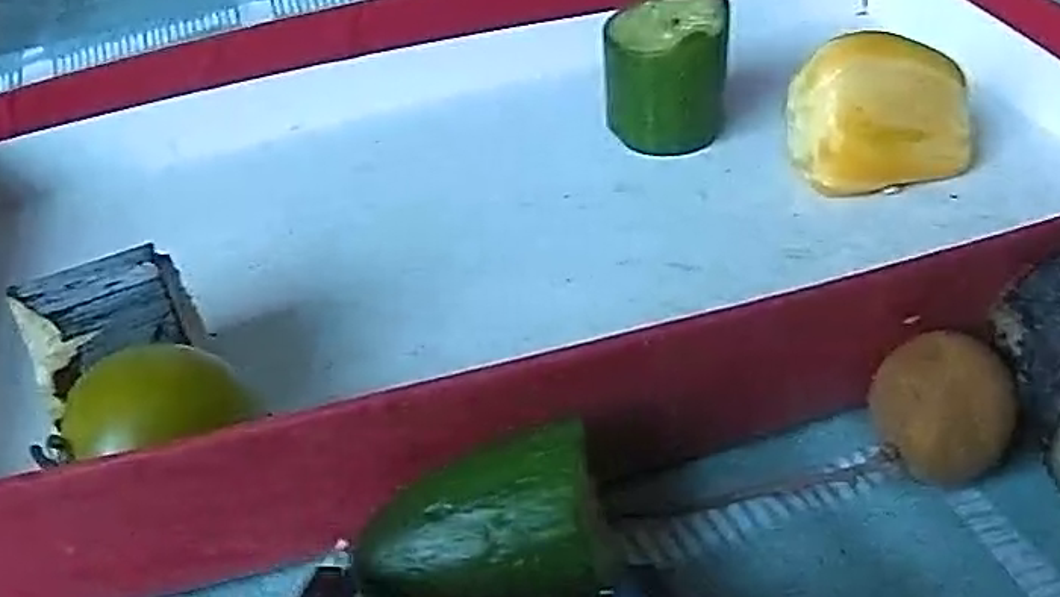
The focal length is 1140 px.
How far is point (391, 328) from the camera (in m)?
0.241
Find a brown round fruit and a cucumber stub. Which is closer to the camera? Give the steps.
Brown round fruit: pixel (938, 399), depth ≈ 17.6 cm
Cucumber stub: pixel (668, 50), depth ≈ 27.6 cm
Comparison: 17.6 < 27.6
Closer: brown round fruit
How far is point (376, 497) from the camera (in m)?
0.180
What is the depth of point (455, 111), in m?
0.325
